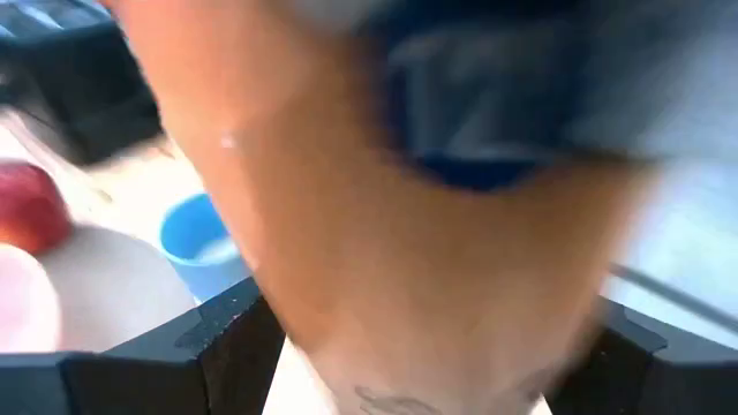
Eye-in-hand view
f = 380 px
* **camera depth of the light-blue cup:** 12.8 inches
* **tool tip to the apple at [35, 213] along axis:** 9.0 inches
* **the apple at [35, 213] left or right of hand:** Left
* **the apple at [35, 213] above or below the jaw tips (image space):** Above
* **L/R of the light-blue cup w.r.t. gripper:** Left
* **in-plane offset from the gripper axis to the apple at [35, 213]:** Left by 12.7 inches / down by 2.8 inches
